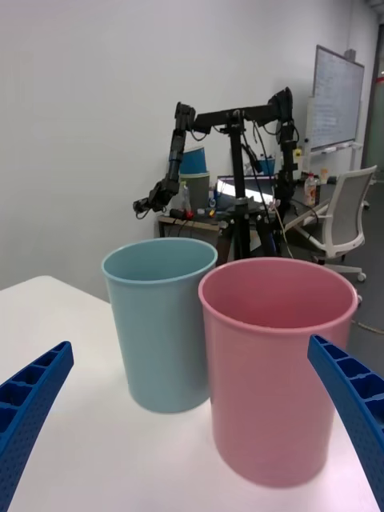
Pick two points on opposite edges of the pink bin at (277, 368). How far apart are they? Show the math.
Actual size ~ 26.8 cm
Edges: (241, 476), (285, 258)
Size in pixels = sqrt((285 - 241)**2 + (476 - 258)**2) = 222 px
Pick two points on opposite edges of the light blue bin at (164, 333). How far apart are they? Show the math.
Actual size ~ 26.7 cm
Edges: (159, 238), (159, 413)
Size in pixels = 413 - 238 = 175 px
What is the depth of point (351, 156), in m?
4.420
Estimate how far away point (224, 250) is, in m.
0.941
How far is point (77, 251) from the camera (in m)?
1.626
